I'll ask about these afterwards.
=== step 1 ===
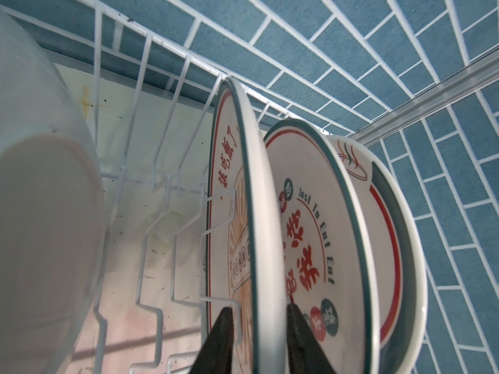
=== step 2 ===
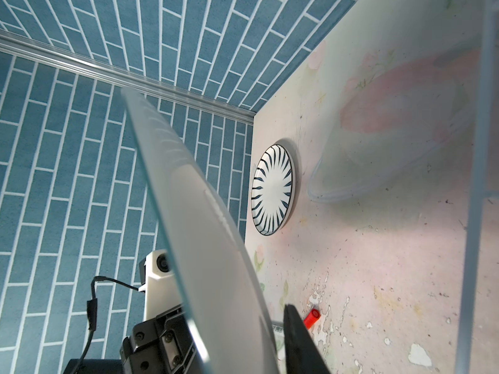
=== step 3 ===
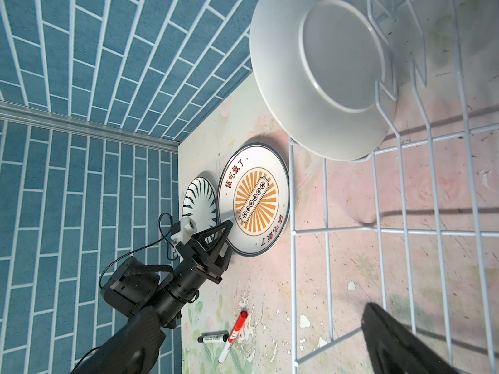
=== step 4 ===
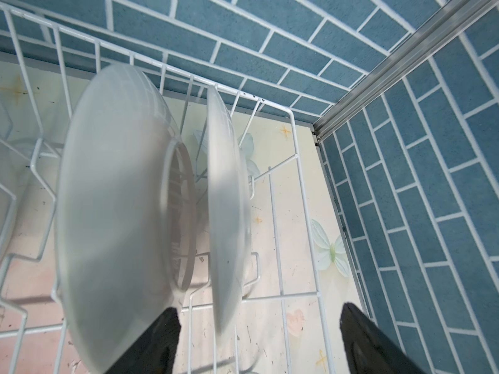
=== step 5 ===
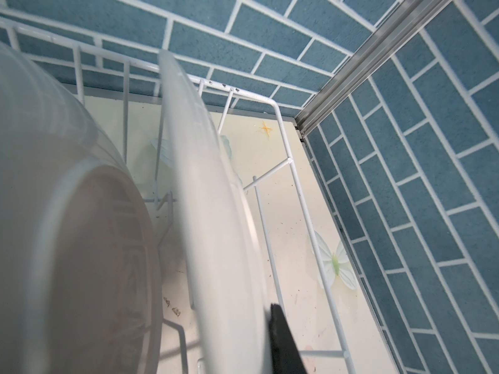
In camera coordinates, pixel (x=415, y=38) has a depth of 31 centimeters.
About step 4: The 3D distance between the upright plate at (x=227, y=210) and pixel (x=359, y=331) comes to 7 centimeters.
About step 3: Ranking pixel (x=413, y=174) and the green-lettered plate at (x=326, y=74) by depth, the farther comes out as pixel (x=413, y=174).
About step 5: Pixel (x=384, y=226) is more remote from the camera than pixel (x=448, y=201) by 7 centimeters.
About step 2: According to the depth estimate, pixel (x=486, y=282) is 16 centimeters from the camera.
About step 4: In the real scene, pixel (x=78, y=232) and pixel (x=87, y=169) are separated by 2 centimeters, point to point.
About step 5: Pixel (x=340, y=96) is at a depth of 40 centimeters.
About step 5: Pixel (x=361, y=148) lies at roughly 39 centimeters from the camera.
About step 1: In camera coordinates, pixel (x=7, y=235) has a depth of 7 centimeters.
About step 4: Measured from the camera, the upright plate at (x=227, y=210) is 11 centimeters away.
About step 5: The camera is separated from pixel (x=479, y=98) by 26 centimeters.
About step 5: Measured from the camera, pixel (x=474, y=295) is 27 centimeters away.
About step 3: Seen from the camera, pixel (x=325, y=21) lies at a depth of 20 centimeters.
